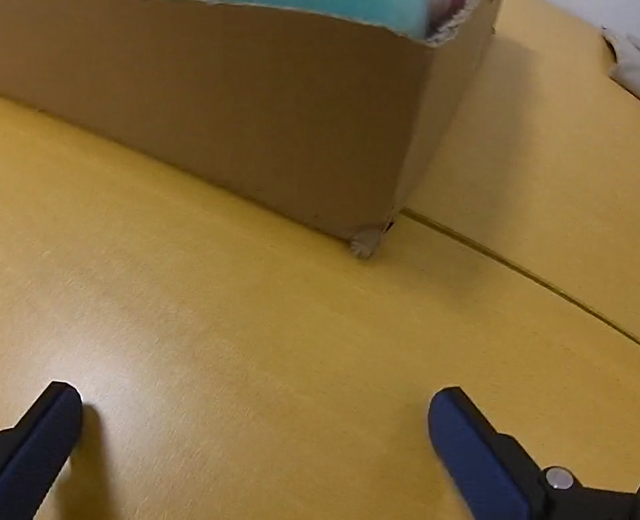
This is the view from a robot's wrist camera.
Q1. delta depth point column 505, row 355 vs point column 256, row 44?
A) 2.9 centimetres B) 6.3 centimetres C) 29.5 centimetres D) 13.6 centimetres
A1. A)

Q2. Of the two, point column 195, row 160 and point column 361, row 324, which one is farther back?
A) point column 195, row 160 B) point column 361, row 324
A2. A)

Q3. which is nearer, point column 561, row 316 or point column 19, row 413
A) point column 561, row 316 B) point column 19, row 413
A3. B)

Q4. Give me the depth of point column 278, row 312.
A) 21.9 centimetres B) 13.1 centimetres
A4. B)

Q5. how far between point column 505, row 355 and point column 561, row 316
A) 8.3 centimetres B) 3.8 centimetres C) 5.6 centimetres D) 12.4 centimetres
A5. B)

